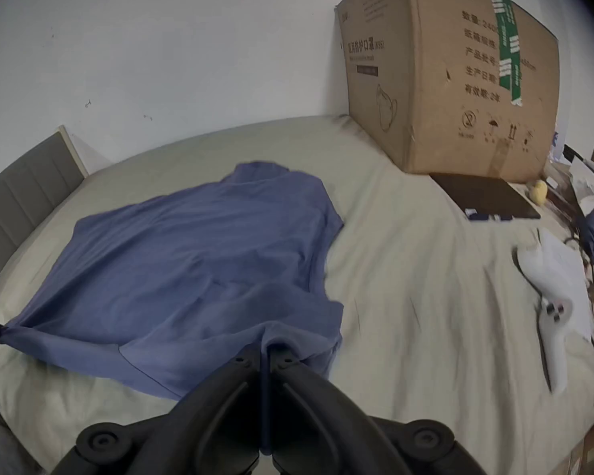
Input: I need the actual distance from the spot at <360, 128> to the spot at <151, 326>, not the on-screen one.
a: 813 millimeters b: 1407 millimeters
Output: a
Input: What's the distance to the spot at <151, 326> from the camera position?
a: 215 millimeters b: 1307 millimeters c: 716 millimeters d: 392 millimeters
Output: a
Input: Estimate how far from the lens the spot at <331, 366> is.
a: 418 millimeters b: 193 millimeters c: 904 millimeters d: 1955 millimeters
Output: b
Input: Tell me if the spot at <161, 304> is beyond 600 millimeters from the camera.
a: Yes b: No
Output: b
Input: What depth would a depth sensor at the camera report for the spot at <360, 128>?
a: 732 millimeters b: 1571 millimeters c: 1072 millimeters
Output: a
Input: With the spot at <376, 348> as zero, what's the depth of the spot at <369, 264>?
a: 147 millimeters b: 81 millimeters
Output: b
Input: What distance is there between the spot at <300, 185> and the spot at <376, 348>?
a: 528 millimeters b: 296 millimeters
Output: b
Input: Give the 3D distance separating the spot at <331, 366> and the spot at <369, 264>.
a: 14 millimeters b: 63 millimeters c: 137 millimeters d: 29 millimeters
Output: c
